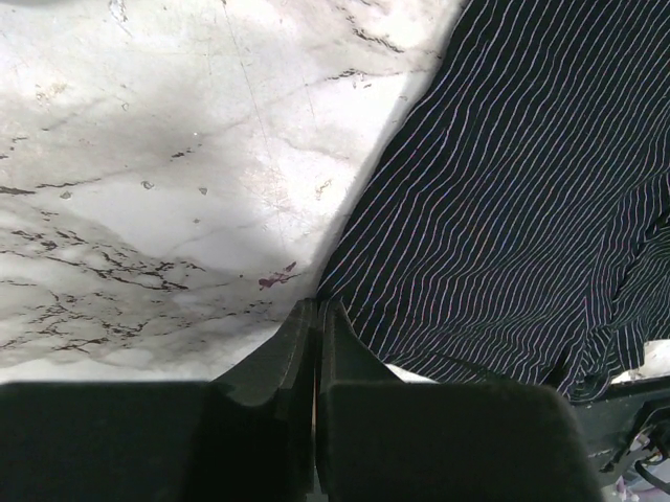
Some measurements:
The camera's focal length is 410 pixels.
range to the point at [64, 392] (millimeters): 33
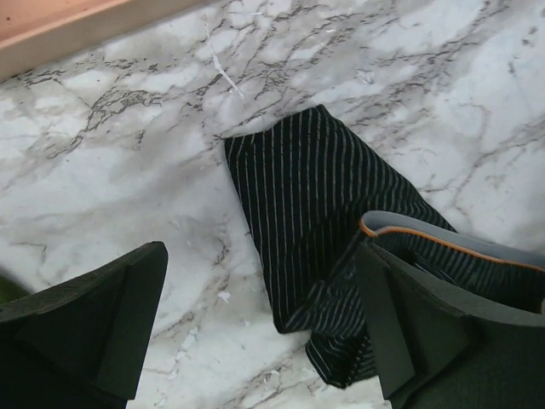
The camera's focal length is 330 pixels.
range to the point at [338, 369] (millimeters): 228
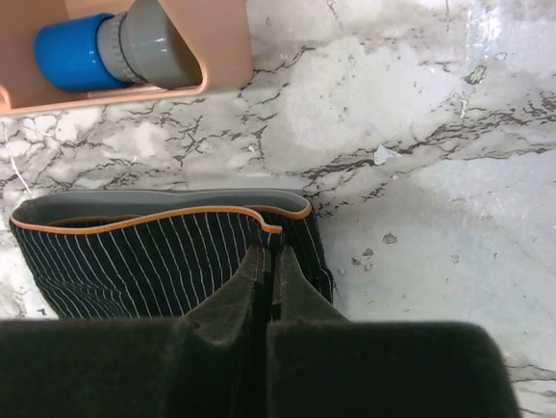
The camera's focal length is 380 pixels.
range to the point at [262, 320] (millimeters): 80
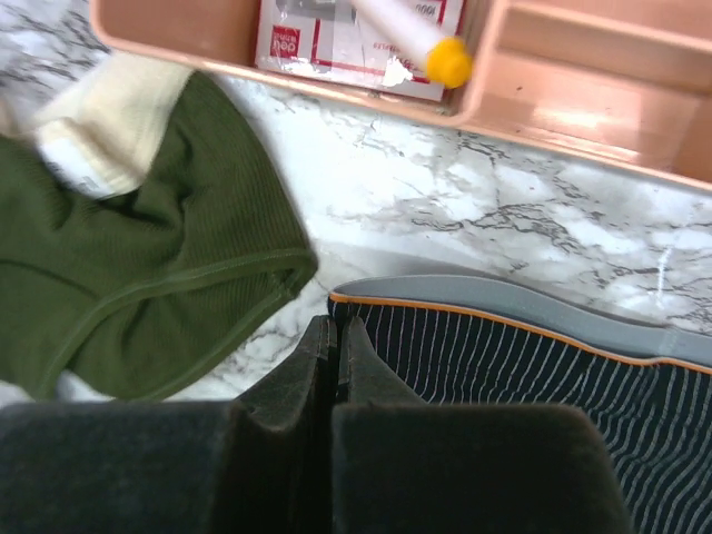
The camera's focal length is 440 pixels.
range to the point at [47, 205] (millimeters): 171
